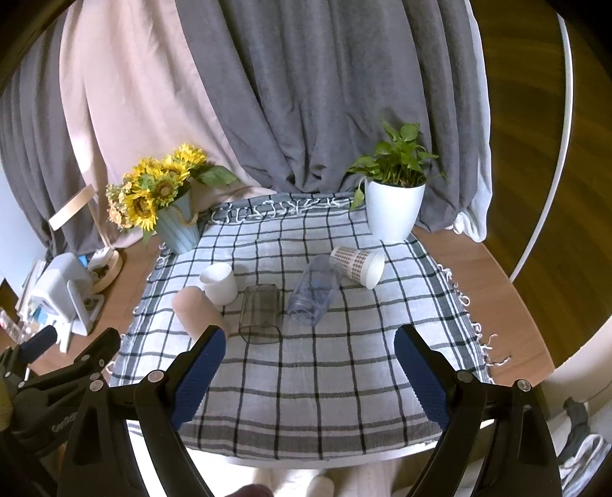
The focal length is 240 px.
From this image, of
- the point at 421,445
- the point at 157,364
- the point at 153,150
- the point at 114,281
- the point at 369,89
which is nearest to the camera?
the point at 421,445

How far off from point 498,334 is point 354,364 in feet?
0.959

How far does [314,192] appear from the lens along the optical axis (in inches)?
25.94

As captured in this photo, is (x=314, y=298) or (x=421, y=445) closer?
(x=421, y=445)

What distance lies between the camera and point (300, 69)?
418 millimetres

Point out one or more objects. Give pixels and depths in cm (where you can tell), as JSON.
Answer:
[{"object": "white cup", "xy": [219, 283], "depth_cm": 40.0}, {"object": "patterned paper cup", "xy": [358, 263], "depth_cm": 41.8}, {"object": "pink cup", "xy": [193, 310], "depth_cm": 31.4}, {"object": "clear plastic cup", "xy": [314, 291]}, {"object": "sunflower vase", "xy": [172, 206]}, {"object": "smoky glass", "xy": [261, 314]}]

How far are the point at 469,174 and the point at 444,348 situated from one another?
395mm

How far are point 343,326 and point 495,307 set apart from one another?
1.075 feet

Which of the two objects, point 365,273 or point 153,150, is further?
point 153,150

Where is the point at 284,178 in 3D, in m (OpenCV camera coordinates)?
(-0.068, -0.230, 0.613)

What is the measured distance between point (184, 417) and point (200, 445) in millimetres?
306

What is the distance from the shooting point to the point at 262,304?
0.422 metres

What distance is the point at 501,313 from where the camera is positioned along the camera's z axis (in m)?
0.357

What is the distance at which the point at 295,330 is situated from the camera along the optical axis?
39.4 cm

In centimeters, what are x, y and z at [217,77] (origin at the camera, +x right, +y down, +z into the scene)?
(-21.5, -43.2, 38.9)

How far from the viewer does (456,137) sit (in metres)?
0.378

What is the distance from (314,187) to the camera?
649mm

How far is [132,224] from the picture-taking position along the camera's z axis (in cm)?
41.3
